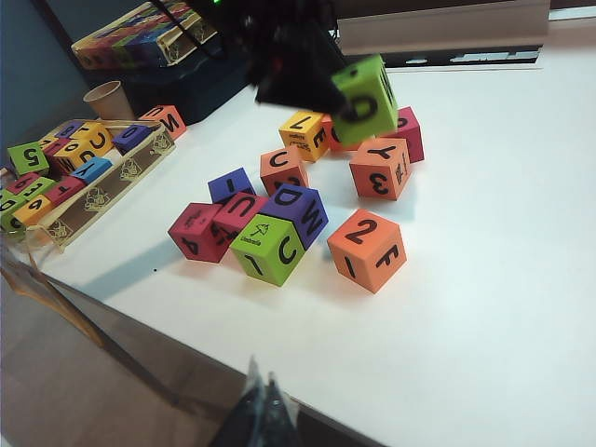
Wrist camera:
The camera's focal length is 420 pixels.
Prompt: If the image were displayed upside down on a monitor, which of the lime-green cube at pixel x=267, y=249 or the yellow block at pixel x=303, y=130 would a viewer see further up the screen?
1: the lime-green cube
2: the yellow block
Response: 1

Prompt: A graduated filter darkens the photo progressively toward its bottom edge. Which of the purple block at pixel x=296, y=204 or the yellow block at pixel x=303, y=130 gets darkened more?
1: the yellow block
2: the purple block
Response: 2

